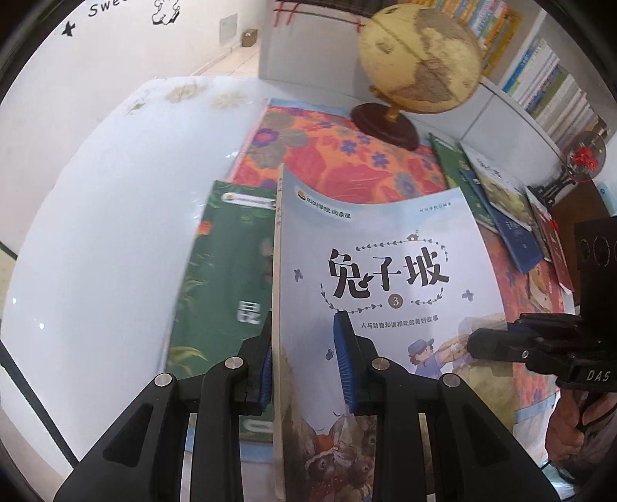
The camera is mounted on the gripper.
Give me the depth of the spot at pixel [380, 259].
A) 30.5 cm B) 8.1 cm C) 15.7 cm
C
Could you work out the distance between the spot at pixel [132, 278] and the spot at pixel [458, 178]?
A) 23.5 cm B) 49.0 cm C) 34.0 cm D) 16.3 cm
B
How do the spot at pixel [132, 278] and the spot at pixel [377, 144] compare, which is closer to the camera?
A) the spot at pixel [132, 278] B) the spot at pixel [377, 144]
A
Estimate the extra distance from the camera to the spot at pixel [328, 97] compared with the spot at pixel [214, 255].
A) 10.1 cm B) 14.5 cm C) 7.0 cm D) 20.9 cm
D
Is the spot at pixel [458, 178] or is the spot at pixel [153, 353] the farther one from the camera?
A) the spot at pixel [458, 178] B) the spot at pixel [153, 353]
A
Give me the direct distance from the spot at pixel [153, 353] to the spot at pixel [214, 255].
A) 10.7 cm B) 18.0 cm C) 3.8 cm D) 6.4 cm
A
How far from the spot at pixel [328, 97] is the spot at pixel [380, 259]?
A) 184.0 cm B) 18.2 cm C) 85.1 cm D) 39.3 cm
D
